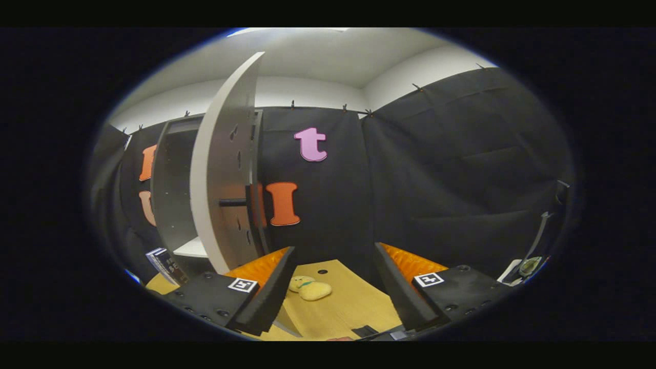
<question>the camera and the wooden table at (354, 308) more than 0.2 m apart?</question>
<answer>Yep.</answer>
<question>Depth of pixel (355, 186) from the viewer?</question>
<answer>About 1.078 m.</answer>
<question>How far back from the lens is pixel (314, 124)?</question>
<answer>About 1.027 m.</answer>
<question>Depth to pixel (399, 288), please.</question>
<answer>About 0.083 m.</answer>
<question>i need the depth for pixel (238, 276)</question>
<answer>About 0.089 m.</answer>
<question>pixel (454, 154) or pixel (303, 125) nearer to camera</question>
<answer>Pixel (454, 154).</answer>
